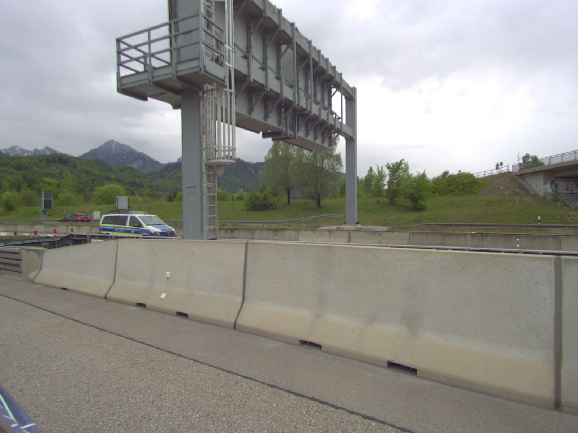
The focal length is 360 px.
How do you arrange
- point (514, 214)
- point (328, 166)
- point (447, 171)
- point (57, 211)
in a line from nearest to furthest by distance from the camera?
point (514, 214)
point (328, 166)
point (447, 171)
point (57, 211)

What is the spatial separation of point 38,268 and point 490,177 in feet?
222

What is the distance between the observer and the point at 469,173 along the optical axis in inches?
2432

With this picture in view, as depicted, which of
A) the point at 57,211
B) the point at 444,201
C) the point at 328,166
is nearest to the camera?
the point at 328,166

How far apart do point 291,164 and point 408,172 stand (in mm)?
22152

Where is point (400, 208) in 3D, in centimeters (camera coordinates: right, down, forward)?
(1545, -103, 4999)

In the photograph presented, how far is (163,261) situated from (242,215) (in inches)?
1869

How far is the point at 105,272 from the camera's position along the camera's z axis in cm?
718

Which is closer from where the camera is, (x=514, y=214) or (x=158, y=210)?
(x=514, y=214)

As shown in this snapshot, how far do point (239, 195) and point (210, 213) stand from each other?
6283 centimetres

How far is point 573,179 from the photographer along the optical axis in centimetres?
5096

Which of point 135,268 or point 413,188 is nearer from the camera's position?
point 135,268

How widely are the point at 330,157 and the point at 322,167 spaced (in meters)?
3.05

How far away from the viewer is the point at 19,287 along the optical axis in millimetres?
8400

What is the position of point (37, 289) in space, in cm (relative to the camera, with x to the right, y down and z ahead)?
(-563, 160, 800)

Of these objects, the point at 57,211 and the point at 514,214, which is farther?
the point at 57,211

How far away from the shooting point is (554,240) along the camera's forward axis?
17851mm

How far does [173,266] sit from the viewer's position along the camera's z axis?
19.4ft

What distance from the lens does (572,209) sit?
4264 centimetres

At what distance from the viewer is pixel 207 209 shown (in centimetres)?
967

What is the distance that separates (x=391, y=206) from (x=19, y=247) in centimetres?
4741

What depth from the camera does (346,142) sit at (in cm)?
2300

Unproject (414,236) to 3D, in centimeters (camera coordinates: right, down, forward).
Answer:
(717, 114, 2065)
